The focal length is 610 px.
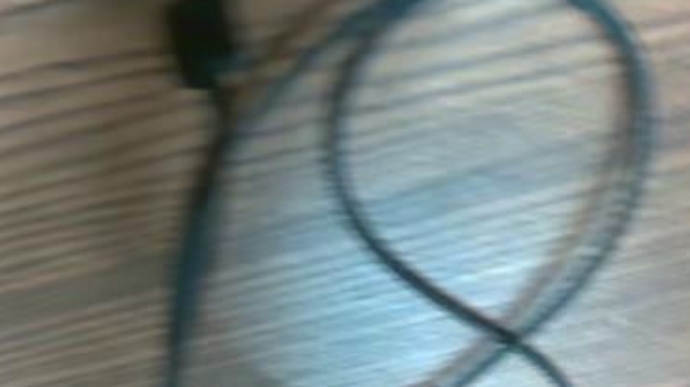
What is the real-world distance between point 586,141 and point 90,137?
12.3 cm

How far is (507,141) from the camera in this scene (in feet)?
0.503

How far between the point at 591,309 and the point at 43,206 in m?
0.154

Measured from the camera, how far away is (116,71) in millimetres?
140

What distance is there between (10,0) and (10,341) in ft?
0.311

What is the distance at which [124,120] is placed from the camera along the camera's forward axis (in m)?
0.145

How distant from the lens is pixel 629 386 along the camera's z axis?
0.190 metres

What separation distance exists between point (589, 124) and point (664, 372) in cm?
9.0

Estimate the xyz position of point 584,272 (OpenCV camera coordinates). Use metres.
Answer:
(0.067, 0.022, 0.171)

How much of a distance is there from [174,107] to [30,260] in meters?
0.060

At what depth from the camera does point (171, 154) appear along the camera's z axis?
0.149 m

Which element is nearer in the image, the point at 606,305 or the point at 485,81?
the point at 485,81

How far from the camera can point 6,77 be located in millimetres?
139

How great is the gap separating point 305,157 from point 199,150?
0.086ft

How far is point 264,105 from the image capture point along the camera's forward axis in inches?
5.74

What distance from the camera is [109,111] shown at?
144mm

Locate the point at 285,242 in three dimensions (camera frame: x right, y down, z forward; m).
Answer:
(-0.016, 0.013, 0.161)

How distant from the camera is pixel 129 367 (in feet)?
0.575

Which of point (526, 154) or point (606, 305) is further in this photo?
point (606, 305)

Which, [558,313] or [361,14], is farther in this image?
[558,313]

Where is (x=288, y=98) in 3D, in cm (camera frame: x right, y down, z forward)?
(-1.3, -2.3, 14.6)
